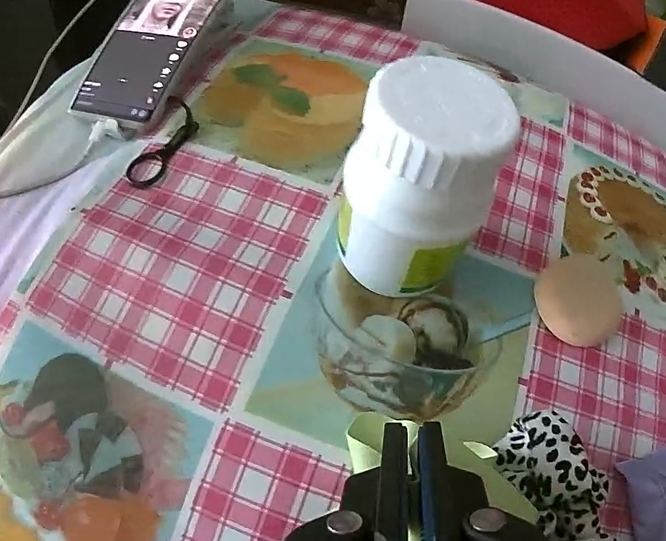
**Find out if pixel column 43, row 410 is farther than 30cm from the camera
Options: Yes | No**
No

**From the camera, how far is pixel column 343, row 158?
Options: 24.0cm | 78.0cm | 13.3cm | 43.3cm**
24.0cm

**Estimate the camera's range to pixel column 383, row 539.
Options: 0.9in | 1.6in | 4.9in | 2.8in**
2.8in

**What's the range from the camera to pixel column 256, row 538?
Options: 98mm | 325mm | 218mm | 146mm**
146mm

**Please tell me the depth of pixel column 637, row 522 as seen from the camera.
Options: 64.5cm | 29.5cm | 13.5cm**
13.5cm

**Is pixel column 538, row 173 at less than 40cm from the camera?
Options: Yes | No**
Yes

